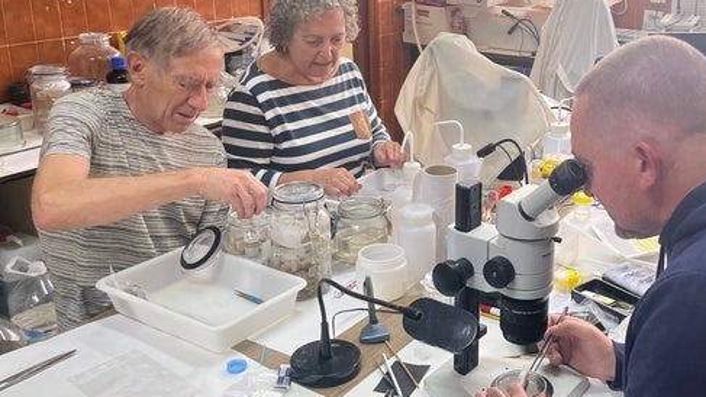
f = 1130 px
- the plastic container at 205,299 long side: 0.3 m.
- required jaw opening for the glass jar at 300,233: 0.1 m.
- direct distance the spray bottle with nozzle at 463,155–the white plastic cup at 383,270: 0.3 m.
- the white plastic cup at 383,270 grip opening: 0.1 m.
- the glass jar at 300,233 len: 0.2 m.
- measured depth of the plastic container at 205,299: 1.9 m.
